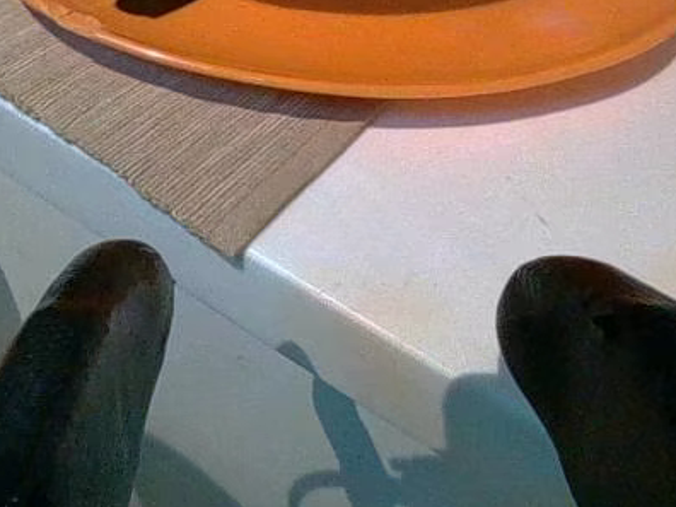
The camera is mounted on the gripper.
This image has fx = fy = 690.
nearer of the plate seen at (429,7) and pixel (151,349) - Pixel (151,349).
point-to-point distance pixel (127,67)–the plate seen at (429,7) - 9.1 cm.
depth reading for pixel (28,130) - 17.7 cm.
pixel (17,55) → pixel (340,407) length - 13.6 cm.
